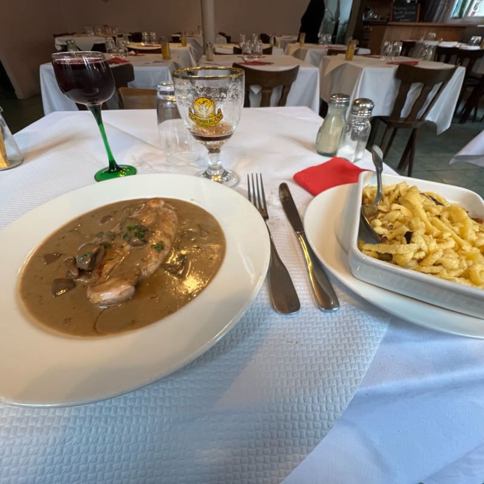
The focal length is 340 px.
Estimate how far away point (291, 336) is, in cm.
28.9
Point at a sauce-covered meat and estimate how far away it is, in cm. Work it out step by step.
Location: (123, 265)
Endpoints: (23, 300), (222, 233)
Span in the image = √((222 − 23)² + (300 − 233)²) = 210 px
True span ≈ 19.9 cm
Distance = focal length × true span / span in the image = 340 × 19.9 / 210 = 32.2 cm
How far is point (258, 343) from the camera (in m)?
0.284
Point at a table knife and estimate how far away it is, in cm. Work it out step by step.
Location: (309, 256)
Endpoints: (280, 184), (331, 310)
Span in the image = √((331 − 280)² + (310 − 184)²) = 136 px
True span ≈ 13.6 cm
Distance = focal length × true span / span in the image = 340 × 13.6 / 136 = 34.0 cm
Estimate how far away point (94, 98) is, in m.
0.469
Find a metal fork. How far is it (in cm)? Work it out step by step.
Location: (276, 265)
Endpoints: (251, 174), (289, 313)
Span in the image = √((289 − 251)² + (313 − 174)²) = 144 px
True span ≈ 14.1 cm
Distance = focal length × true span / span in the image = 340 × 14.1 / 144 = 33.3 cm
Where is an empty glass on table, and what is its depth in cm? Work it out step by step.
Location: (210, 111)
Endpoints: (204, 66), (221, 183)
Span in the image = √((221 − 204)² + (183 − 66)²) = 118 px
True span ≈ 16.0 cm
Distance = focal length × true span / span in the image = 340 × 16.0 / 118 = 46.1 cm
